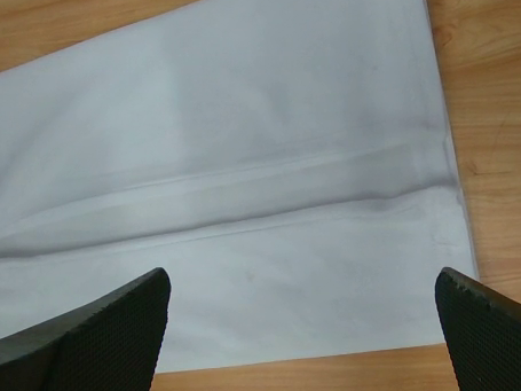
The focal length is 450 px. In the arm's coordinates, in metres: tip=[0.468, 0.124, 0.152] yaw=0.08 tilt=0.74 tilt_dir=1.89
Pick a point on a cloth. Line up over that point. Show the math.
Cloth: pixel (246, 141)
Spot straight below the gripper: (350, 221)
Gap right in the image ≈ -0.066 m
Gap up in the image ≈ 0.049 m
Image right, in the arm's axes = (cos(yaw), sin(yaw)) = (cos(0.08), sin(0.08)) = (0.997, 0.080)
Image up, in the arm's axes = (-sin(yaw), cos(yaw)) = (-0.080, 0.997)
Move = gap right · image right + gap up · image up = -0.066 · (0.997, 0.080) + 0.049 · (-0.080, 0.997) = (-0.070, 0.044) m
Goal = tip + move = (0.468, 0.124) + (-0.070, 0.044) = (0.398, 0.168) m
Length of the move = √((-0.070)² + 0.044²) = 0.083 m
Lined up before the move (within 0.02 m)? 0.083 ≥ 0.02, so no
